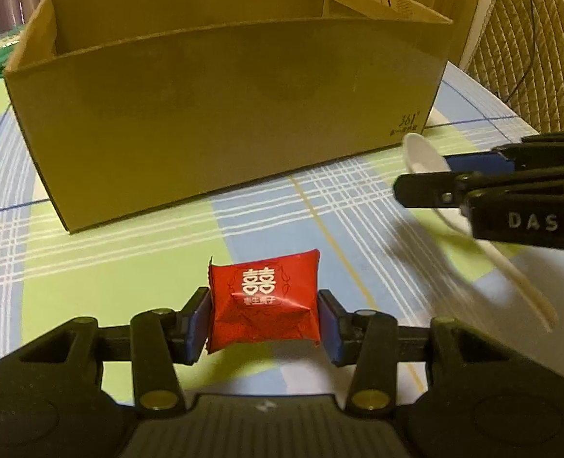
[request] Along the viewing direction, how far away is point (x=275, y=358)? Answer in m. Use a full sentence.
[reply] In this image, the depth of point (x=275, y=358) is roughly 0.185 m.
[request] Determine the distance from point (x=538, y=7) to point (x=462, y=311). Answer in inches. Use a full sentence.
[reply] Point (x=538, y=7) and point (x=462, y=311) sit about 33.4 in from each other.
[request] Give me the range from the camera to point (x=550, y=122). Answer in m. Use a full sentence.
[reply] In camera coordinates, point (x=550, y=122) has a depth of 0.667 m.
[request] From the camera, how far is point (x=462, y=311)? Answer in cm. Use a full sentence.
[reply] The camera sees point (x=462, y=311) at a depth of 21.3 cm.
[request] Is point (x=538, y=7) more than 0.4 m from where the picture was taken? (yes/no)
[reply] yes
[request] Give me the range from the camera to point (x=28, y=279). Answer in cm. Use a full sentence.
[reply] The distance between the lens and point (x=28, y=279) is 19.3 cm.
